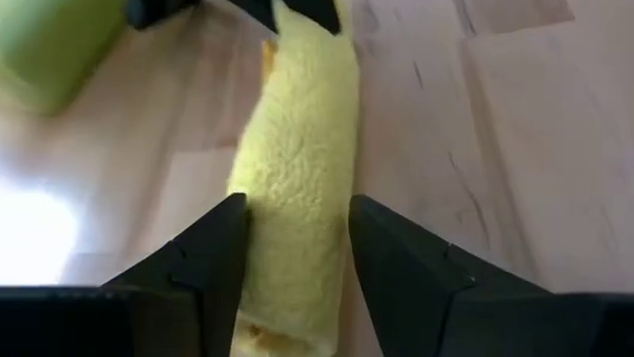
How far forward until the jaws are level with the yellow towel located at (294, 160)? Approx. 0.5 inches
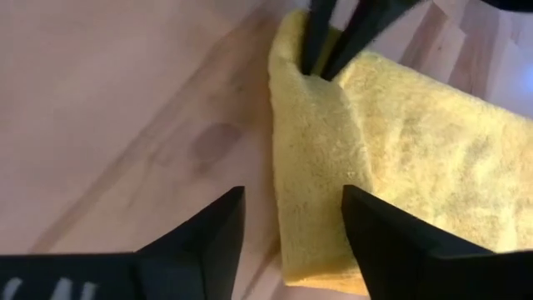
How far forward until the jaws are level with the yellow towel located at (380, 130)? Approx. 2.3 inches
